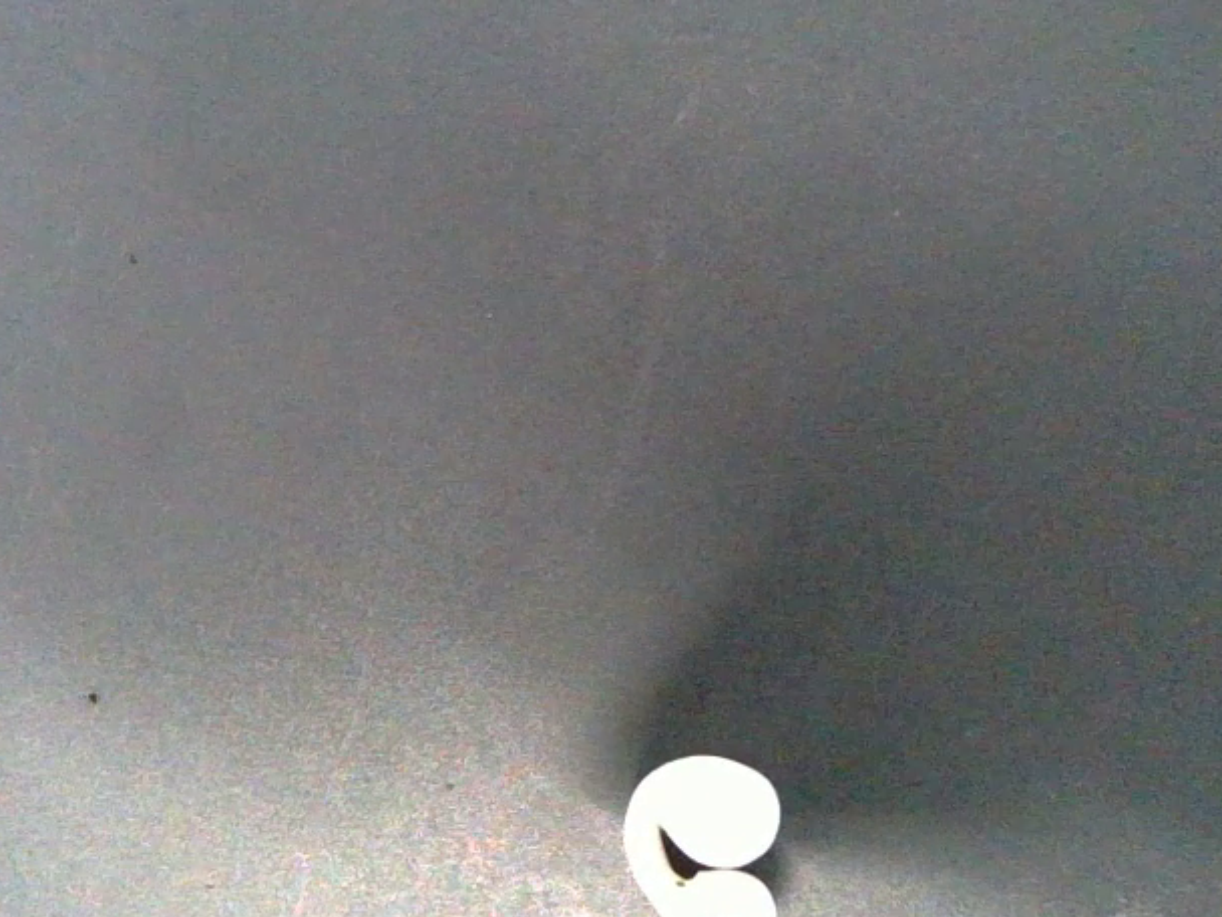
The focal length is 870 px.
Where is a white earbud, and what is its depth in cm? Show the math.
Position in the image: (706, 799)
Edge pixels: (628, 853), (762, 853)
Size in the image = 762 − 628 = 134 px
Physical size ≈ 2.0 cm
Distance = focal length × physical size / size in the image = 870 × 2.0 / 134 = 13.0 cm
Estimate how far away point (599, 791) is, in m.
0.13
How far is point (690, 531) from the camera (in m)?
0.13
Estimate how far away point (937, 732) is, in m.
0.12
